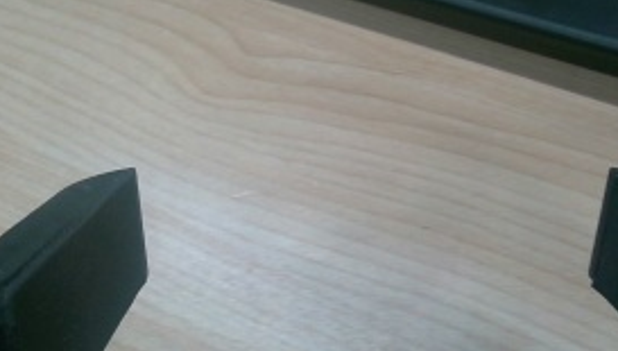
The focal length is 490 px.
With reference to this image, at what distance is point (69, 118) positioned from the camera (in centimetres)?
18.1

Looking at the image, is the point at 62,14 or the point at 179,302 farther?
the point at 62,14

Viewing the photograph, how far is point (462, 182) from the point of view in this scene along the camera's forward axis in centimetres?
15.4

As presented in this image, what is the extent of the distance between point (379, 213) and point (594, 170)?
7.0cm

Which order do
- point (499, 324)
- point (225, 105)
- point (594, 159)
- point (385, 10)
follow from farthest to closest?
point (385, 10), point (225, 105), point (594, 159), point (499, 324)

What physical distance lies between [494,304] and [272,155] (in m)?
0.081

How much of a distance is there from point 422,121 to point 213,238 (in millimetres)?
80

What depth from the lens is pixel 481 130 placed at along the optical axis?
16.4 cm

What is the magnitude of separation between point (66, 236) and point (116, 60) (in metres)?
0.145

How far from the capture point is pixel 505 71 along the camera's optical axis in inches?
7.02

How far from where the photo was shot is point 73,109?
183 millimetres

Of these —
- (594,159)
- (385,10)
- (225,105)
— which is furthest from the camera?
(385,10)

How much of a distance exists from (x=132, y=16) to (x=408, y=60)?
119 millimetres

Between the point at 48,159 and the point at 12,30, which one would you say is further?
the point at 12,30

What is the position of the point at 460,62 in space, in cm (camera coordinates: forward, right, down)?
(18.2, 5.8, -4.3)

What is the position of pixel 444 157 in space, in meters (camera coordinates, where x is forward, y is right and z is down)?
(0.159, 0.045, -0.006)

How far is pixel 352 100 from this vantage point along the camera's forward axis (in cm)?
17.6

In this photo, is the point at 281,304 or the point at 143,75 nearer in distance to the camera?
the point at 281,304

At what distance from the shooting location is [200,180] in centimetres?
16.2

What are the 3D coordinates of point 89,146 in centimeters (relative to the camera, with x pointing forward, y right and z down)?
(17.3, -7.6, -1.0)

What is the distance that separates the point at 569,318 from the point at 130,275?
0.110 m

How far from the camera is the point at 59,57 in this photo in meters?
0.200

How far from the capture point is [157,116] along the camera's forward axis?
17.8 cm
